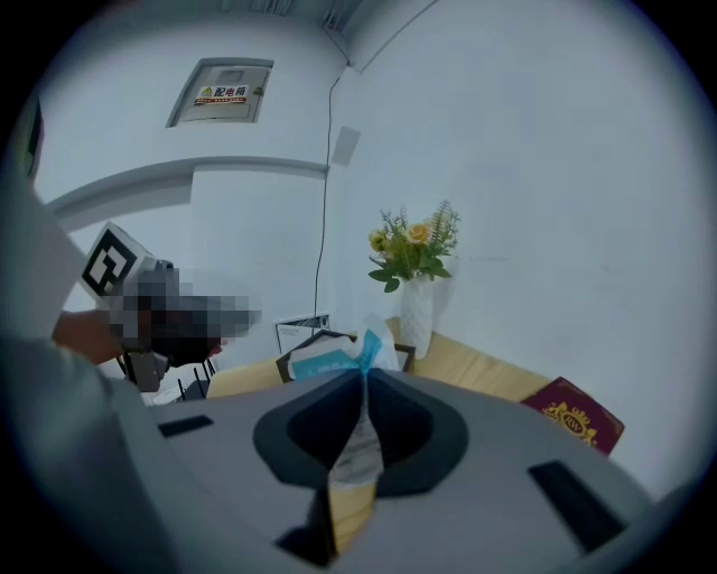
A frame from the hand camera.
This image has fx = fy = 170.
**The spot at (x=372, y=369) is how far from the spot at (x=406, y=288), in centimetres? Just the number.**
25.0

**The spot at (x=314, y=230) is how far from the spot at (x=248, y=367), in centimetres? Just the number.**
68.4

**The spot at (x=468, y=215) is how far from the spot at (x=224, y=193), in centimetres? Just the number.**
93.0

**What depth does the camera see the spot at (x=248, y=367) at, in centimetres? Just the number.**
35.6

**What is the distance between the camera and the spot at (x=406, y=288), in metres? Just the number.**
0.334

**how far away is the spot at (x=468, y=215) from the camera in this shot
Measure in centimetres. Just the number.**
35.4

